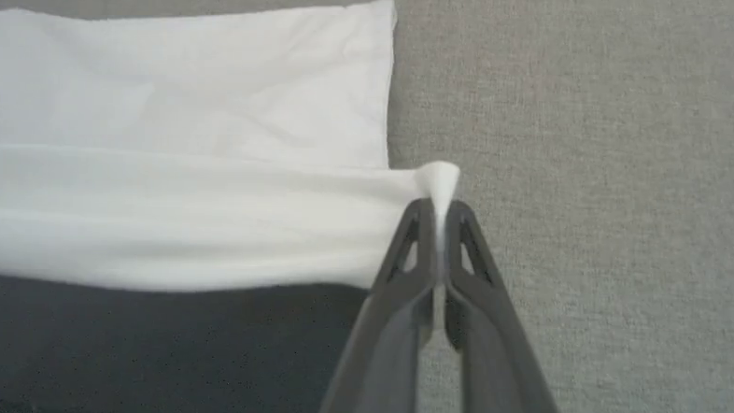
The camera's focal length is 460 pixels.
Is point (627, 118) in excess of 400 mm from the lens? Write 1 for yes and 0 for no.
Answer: 0
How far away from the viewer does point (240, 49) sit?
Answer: 23.0 cm
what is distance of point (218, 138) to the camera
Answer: 19.7 cm
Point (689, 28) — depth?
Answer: 20.8 cm
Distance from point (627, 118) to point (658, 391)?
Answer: 11.0 cm
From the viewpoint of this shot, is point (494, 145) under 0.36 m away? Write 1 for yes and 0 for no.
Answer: 1
